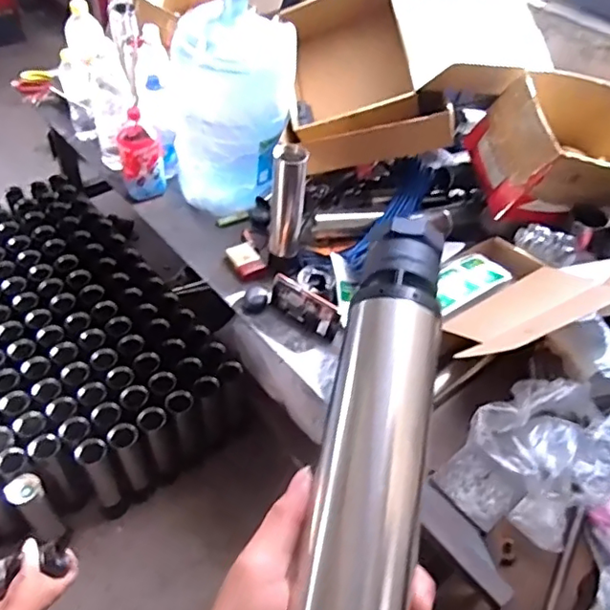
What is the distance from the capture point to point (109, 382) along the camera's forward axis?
57.90 inches

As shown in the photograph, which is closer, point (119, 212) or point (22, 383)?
point (22, 383)

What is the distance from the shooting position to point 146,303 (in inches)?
65.27

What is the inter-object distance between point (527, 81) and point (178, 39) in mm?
758

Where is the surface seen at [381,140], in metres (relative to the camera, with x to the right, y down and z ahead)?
(0.178, -0.382, 1.332)

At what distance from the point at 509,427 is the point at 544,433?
52mm

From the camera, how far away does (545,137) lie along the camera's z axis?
3.568 feet

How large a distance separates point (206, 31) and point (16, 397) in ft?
3.246

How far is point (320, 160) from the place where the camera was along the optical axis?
1.320 m

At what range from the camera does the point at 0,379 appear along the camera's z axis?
4.794ft

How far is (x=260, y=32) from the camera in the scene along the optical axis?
4.129ft

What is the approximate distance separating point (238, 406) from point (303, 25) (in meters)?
0.997

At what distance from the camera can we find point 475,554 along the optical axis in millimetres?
602

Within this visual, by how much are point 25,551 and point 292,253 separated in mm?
765

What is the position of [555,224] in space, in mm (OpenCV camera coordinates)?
(519, -168, 1195)

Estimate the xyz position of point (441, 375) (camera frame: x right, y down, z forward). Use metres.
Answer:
(0.242, 0.125, 1.020)

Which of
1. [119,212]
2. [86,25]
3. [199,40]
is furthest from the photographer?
[119,212]

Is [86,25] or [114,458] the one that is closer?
[114,458]

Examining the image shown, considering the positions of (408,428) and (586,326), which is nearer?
(408,428)

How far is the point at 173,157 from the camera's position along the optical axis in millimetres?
1482

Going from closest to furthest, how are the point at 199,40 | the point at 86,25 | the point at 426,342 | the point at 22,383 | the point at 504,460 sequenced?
1. the point at 426,342
2. the point at 504,460
3. the point at 199,40
4. the point at 22,383
5. the point at 86,25

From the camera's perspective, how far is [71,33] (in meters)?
1.721

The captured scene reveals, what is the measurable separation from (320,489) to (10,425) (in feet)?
4.258
